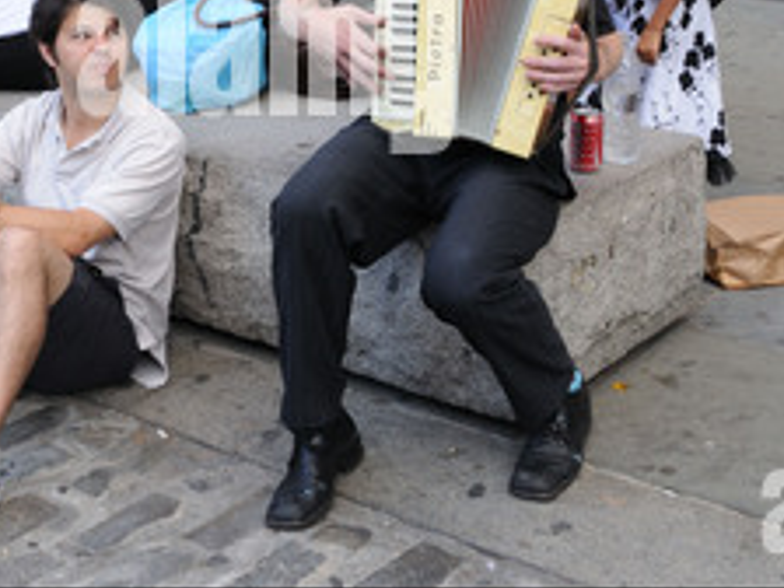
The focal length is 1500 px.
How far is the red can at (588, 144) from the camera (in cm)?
372.9
